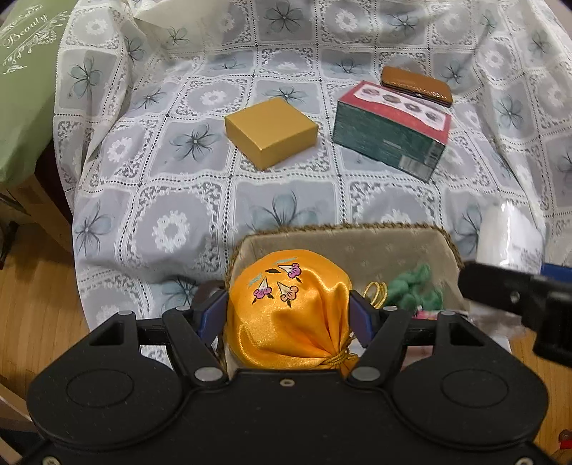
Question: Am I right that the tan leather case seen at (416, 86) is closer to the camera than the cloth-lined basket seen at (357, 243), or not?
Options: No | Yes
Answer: No

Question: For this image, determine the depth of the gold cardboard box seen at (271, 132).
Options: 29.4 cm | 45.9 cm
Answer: 29.4 cm

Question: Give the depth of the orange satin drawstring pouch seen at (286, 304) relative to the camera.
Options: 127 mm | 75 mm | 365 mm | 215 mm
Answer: 127 mm

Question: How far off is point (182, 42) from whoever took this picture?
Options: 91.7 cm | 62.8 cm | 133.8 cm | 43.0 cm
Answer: 43.0 cm

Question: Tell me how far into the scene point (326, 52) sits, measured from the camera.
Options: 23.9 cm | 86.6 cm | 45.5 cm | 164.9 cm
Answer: 45.5 cm

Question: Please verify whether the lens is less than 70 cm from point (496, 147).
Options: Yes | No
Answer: Yes

